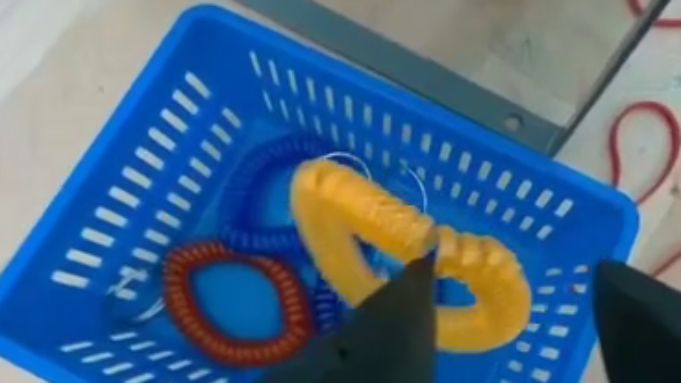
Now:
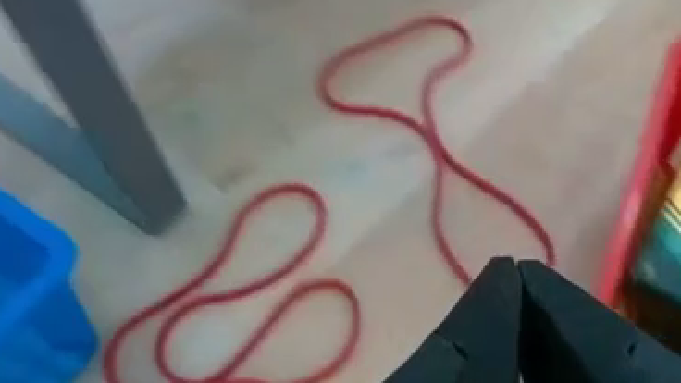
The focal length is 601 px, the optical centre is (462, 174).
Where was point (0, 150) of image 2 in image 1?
hidden
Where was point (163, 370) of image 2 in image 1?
hidden
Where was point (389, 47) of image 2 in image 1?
out of view
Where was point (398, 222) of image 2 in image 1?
out of view
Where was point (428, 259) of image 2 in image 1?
out of view
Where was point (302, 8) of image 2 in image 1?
out of view
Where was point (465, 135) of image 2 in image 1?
out of view
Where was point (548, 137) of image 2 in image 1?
out of view
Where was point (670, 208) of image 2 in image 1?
out of view
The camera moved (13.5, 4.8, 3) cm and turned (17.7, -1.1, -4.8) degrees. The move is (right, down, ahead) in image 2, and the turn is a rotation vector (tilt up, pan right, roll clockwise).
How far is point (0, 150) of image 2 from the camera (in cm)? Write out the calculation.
Match in image 1: hidden, so can't triangulate
Depth by eye ≈ 20.7 cm
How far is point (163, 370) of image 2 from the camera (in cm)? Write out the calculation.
Match in image 1: hidden, so can't triangulate
Depth by eye ≈ 17.1 cm
